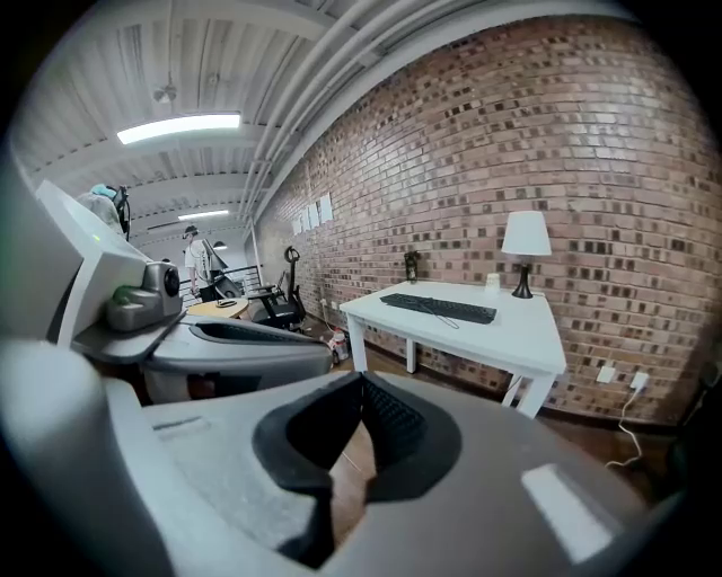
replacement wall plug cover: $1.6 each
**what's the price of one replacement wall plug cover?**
$1.6 each

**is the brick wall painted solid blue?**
no, it isn't

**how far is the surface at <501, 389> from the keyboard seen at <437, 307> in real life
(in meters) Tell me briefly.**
0.87 m or so.

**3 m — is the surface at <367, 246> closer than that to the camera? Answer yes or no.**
Yes

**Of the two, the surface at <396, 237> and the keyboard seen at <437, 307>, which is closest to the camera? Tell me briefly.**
The keyboard seen at <437, 307> is nearer.

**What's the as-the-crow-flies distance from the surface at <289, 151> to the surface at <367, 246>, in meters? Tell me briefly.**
Just about 2.32 m.

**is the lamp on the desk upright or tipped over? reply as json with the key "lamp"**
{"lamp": "upright"}

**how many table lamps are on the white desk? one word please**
one

